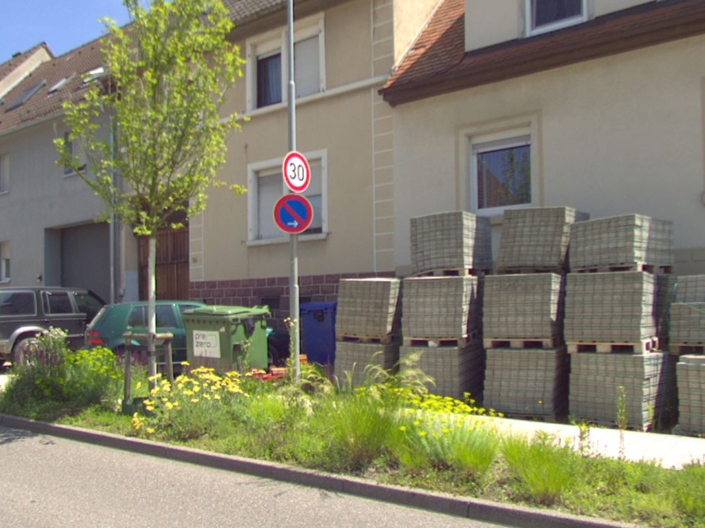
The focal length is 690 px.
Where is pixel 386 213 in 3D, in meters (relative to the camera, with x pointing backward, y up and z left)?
(-13.22, 0.92, -0.59)

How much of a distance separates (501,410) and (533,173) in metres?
4.61

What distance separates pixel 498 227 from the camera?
11.6 m

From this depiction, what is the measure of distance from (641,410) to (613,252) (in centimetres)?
190

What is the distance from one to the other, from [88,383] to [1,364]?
299 inches

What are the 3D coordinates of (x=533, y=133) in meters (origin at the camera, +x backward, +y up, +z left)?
(-11.81, 2.06, -2.88)

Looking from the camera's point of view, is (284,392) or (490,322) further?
(490,322)

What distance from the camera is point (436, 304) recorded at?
29.8 ft

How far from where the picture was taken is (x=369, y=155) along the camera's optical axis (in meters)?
13.5

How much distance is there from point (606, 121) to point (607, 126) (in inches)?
3.8

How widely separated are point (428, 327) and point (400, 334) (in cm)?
75

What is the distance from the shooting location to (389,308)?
9.60 meters

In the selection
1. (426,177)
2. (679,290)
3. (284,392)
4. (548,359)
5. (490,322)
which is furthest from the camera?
(426,177)

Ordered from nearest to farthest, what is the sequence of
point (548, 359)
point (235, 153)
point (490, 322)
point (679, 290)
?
point (548, 359) → point (679, 290) → point (490, 322) → point (235, 153)

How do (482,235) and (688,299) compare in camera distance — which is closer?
(688,299)

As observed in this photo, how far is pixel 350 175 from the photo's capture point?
13742mm

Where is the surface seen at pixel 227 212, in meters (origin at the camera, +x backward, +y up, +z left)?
(-15.44, 1.14, 2.84)

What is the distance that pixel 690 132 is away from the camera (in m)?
10.6

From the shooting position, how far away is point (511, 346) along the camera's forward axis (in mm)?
9376

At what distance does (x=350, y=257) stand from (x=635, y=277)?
6.48m

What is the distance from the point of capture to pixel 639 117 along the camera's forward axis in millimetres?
10960

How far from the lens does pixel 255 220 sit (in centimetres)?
1520

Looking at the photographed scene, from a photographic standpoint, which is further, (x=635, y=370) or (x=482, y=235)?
(x=482, y=235)
